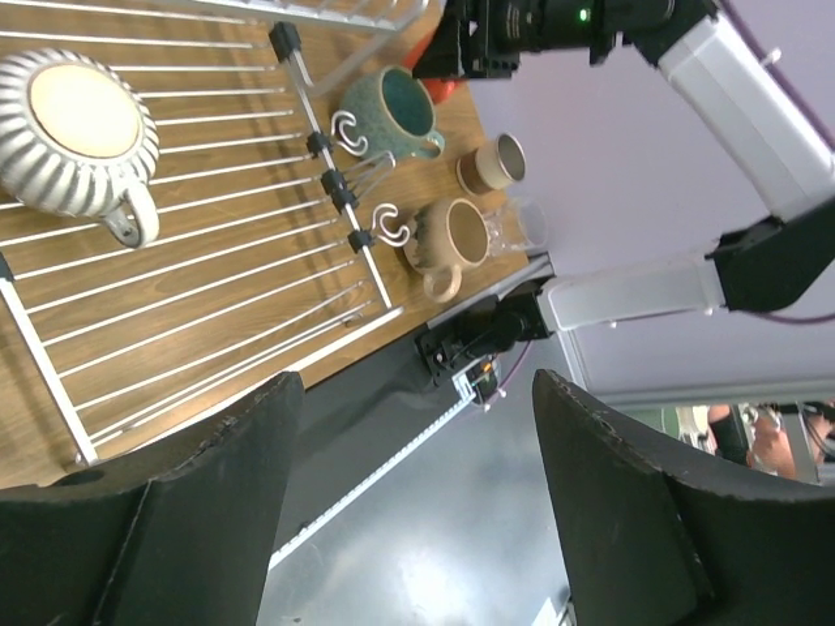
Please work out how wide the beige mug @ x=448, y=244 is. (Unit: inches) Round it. Approx. 4in
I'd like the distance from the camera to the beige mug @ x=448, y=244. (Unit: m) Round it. Approx. 0.61m
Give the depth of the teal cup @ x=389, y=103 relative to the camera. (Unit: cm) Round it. Approx. 62cm
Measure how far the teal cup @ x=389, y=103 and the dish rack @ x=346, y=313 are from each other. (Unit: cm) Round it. Approx. 26cm
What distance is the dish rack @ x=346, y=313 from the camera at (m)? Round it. Approx. 0.58m
